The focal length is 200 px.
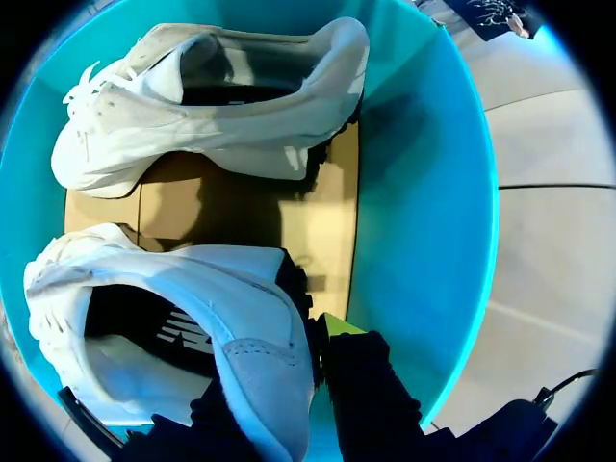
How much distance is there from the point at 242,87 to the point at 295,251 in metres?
0.145

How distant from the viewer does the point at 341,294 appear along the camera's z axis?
0.192 m

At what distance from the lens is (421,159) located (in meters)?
0.107

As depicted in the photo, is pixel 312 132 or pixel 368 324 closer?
pixel 312 132

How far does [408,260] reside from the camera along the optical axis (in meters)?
0.118

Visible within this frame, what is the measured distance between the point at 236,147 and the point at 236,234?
76mm

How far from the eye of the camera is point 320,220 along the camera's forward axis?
7.21 inches

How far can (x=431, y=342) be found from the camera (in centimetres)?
8.7

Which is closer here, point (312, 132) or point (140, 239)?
point (312, 132)

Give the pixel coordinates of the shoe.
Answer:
[222,319]

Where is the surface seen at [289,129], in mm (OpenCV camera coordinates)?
(-9, -56, 98)

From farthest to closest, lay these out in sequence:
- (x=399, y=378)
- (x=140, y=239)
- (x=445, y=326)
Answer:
(x=140, y=239)
(x=399, y=378)
(x=445, y=326)

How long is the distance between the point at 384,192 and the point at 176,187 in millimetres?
177

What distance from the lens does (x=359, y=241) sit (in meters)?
0.184

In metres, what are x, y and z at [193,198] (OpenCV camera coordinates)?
(-0.098, -0.032, 0.157)

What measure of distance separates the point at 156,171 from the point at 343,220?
0.607 ft

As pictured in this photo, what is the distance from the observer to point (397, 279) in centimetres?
12.7

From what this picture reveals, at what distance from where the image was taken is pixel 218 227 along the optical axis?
0.163 metres
